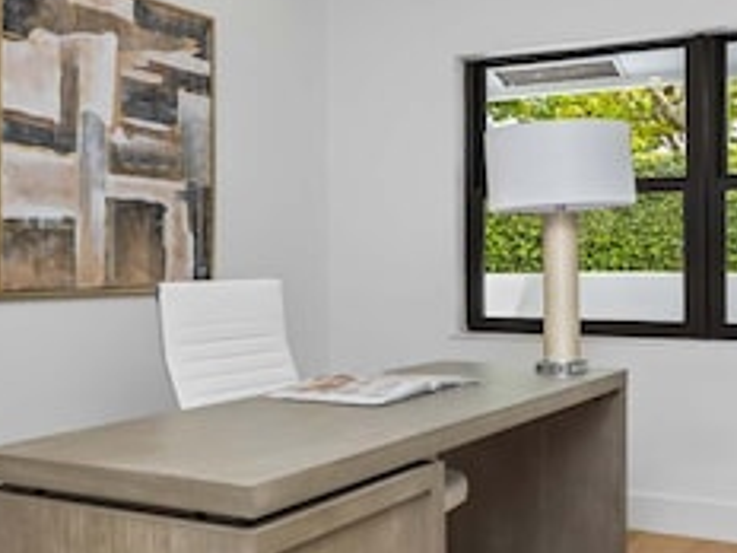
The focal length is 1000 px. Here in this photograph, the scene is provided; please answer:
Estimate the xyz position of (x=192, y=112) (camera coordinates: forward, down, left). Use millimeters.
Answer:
(3751, -605, 638)

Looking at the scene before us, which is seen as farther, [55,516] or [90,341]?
[90,341]

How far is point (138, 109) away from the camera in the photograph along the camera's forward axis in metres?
3.53

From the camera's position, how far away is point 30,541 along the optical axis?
1658 mm

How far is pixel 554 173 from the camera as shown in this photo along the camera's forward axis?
8.86ft

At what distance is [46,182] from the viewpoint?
323 centimetres

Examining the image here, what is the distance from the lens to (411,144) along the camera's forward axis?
14.2 ft

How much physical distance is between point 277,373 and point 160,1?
1.46 meters

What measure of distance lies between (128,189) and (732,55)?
2.27m

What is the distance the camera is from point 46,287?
3251mm

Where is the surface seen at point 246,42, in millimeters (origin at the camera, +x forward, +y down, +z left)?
(4055, -938, 478)

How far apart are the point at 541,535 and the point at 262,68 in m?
2.23

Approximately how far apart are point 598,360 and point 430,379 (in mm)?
1576

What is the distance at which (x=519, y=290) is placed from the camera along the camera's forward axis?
4223mm

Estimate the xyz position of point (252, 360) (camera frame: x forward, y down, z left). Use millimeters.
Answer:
(3015, 250, 335)

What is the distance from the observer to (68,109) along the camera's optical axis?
3295 mm

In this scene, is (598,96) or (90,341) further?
(598,96)

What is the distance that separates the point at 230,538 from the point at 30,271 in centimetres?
197

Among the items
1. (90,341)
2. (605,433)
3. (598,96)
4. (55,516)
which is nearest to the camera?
(55,516)

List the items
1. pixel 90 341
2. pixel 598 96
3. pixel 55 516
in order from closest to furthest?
pixel 55 516 < pixel 90 341 < pixel 598 96

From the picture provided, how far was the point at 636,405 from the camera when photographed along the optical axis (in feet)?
12.5

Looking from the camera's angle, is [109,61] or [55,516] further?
[109,61]

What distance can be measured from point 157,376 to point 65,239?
0.64 m
